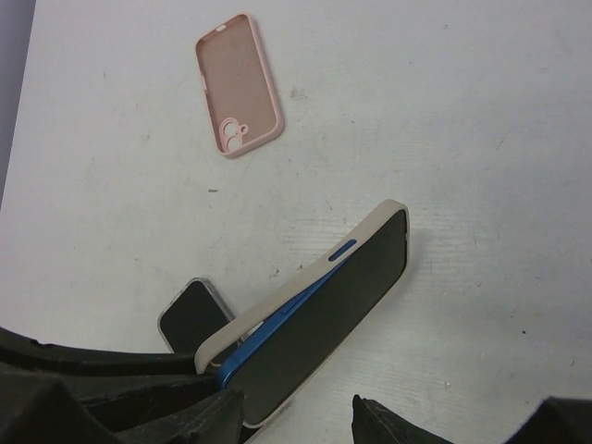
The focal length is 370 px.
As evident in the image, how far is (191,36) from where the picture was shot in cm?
35.4

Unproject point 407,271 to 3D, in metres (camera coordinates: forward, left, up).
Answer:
(0.274, -0.086, -0.038)

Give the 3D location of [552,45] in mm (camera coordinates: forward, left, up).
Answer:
(234, -168, 114)

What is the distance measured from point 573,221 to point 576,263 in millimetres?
27

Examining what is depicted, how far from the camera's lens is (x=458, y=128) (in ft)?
0.847

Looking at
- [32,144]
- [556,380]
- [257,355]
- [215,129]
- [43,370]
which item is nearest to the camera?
[43,370]

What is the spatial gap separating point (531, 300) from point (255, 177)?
23.1 centimetres

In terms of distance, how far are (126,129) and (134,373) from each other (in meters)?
0.315

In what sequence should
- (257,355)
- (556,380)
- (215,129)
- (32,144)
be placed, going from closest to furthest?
1. (257,355)
2. (556,380)
3. (215,129)
4. (32,144)

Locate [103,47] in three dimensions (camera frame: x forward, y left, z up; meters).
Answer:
(0.405, 0.215, 0.195)

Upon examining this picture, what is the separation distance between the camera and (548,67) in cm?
23.5

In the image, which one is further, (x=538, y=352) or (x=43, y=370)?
(x=538, y=352)

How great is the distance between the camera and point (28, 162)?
1.527 feet

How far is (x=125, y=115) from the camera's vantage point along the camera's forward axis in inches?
15.49

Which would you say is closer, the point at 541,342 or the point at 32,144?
the point at 541,342

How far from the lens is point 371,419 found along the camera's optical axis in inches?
3.59

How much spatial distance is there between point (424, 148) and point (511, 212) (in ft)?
0.242

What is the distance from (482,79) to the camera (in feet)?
0.823

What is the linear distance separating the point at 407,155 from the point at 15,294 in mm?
524

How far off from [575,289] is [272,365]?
0.656 ft

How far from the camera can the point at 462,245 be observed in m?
0.259

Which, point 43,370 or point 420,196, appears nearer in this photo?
point 43,370

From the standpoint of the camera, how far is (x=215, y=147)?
345 millimetres
